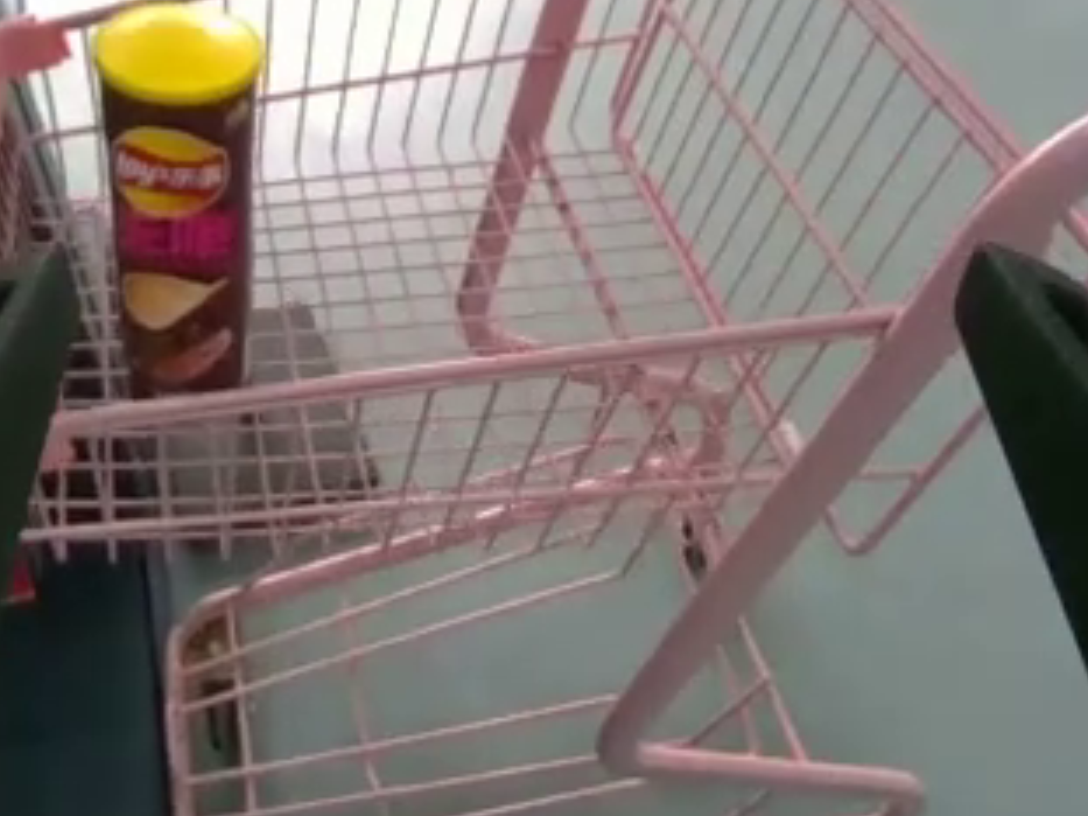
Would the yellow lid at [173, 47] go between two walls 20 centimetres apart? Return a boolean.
True

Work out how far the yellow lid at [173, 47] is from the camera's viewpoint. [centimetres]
47.1 centimetres

